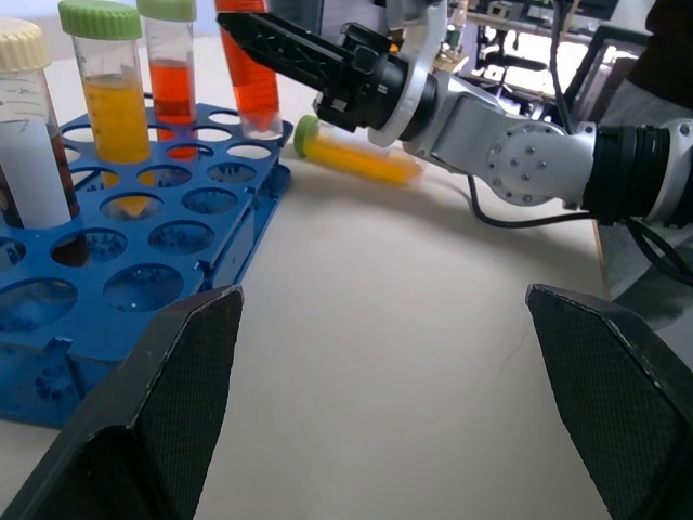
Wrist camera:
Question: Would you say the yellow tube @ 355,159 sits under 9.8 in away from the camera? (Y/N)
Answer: N

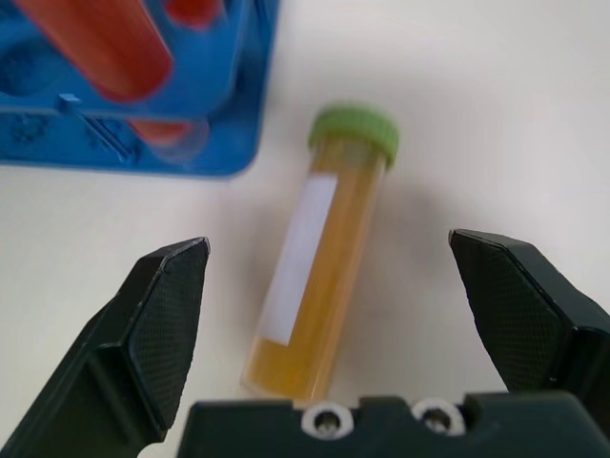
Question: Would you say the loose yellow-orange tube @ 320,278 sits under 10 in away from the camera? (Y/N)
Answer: Y

